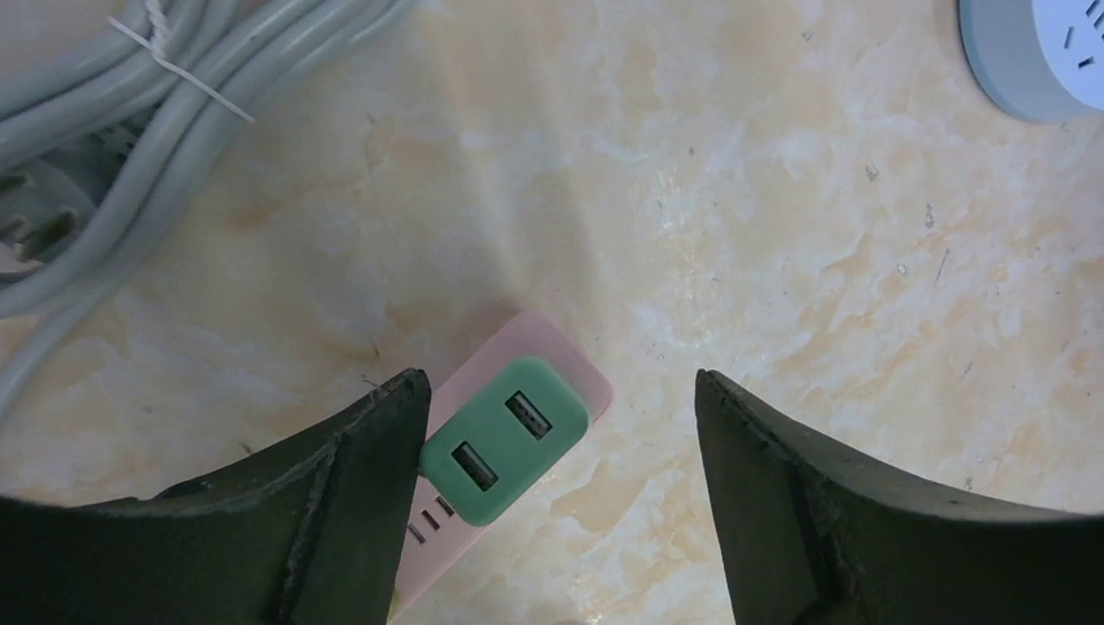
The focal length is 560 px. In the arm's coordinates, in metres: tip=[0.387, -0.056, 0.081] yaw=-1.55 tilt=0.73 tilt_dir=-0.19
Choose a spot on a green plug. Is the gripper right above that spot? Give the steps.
Green plug: pixel (513, 436)
Spot straight below the gripper: (561, 385)
Offset right in the image ≈ -0.014 m
Offset up in the image ≈ -0.009 m
Image right, in the arm's axes = (cos(yaw), sin(yaw)) = (cos(-1.55), sin(-1.55)) = (0.021, -1.000)
Image up, in the arm's axes = (-sin(yaw), cos(yaw)) = (1.000, 0.021)
Move = offset right · image right + offset up · image up = -0.014 · (0.021, -1.000) + (-0.009) · (1.000, 0.021) = (-0.009, 0.014) m
Target = tip + move = (0.387, -0.056) + (-0.009, 0.014) = (0.378, -0.042) m
Length of the move = √((-0.009)² + 0.014²) = 0.017 m
Lined up (within 0.02 m)? 0.017 < 0.02, so yes
